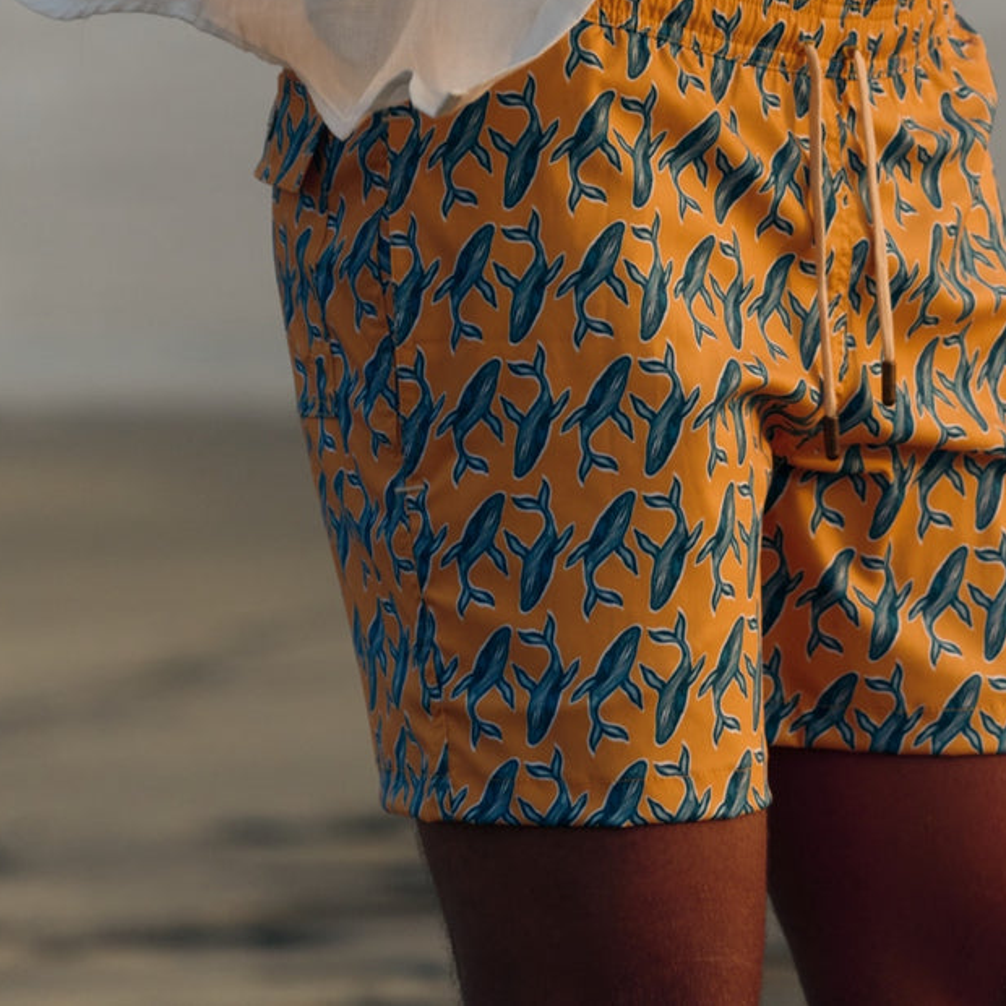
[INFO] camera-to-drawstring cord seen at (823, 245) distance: 1.86 m
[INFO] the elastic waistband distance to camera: 1.86 m
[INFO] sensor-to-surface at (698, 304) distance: 1.80 m
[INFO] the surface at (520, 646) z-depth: 1.79 m
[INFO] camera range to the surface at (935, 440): 1.90 m
